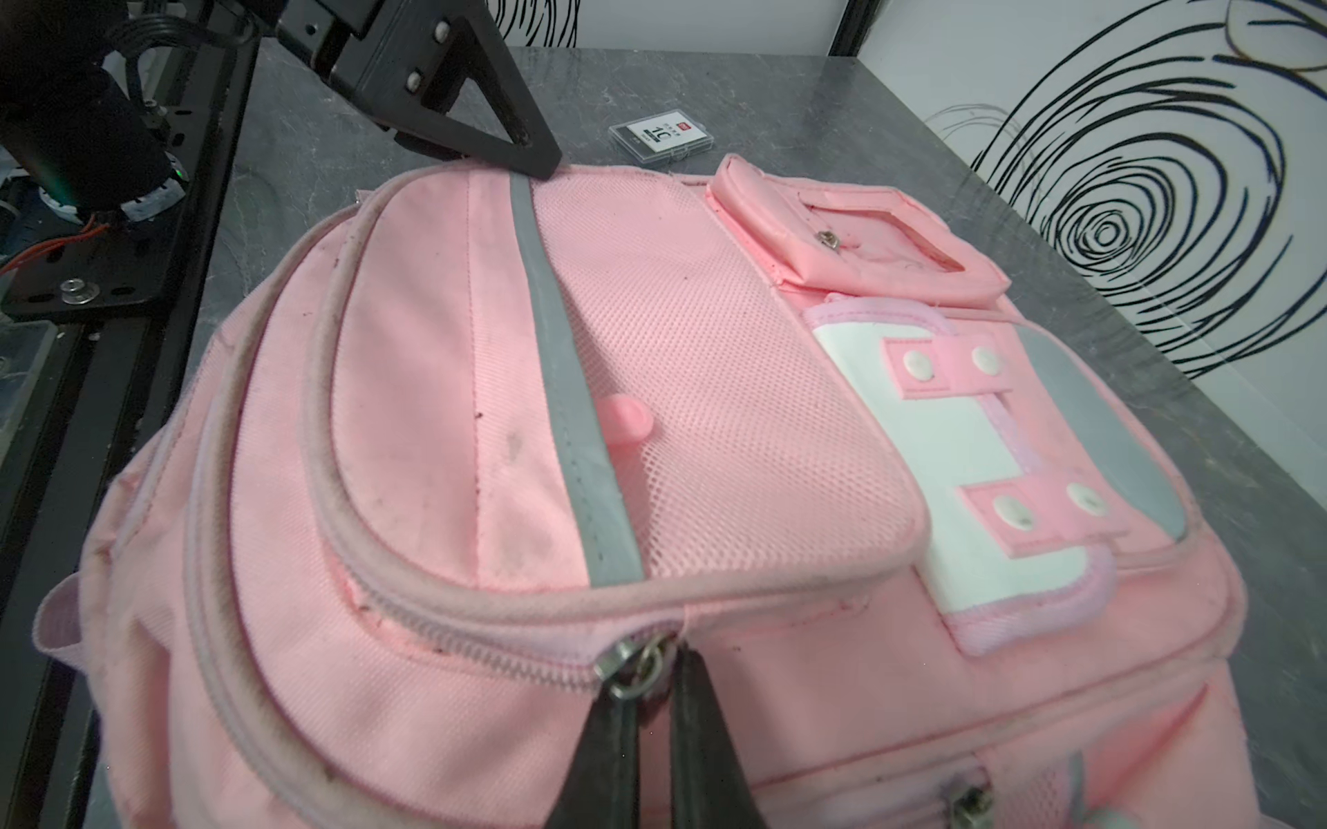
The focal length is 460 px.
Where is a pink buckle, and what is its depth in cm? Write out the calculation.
Location: (1048, 510)
Endpoints: (1038, 472), (1052, 550)
Size in the image = √((1052 − 1038)² + (550 − 472)²) = 79 px
Actual size ≈ 2.8 cm
Depth = focal length × actual size / size in the image = 460 × 2.8 / 79 = 16.3 cm
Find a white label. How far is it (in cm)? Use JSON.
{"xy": [665, 130], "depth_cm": 44.7}
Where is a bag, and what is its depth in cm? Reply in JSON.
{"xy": [591, 424], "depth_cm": 11.2}
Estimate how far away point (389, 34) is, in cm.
17.6
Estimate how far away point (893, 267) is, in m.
0.232
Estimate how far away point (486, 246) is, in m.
0.166
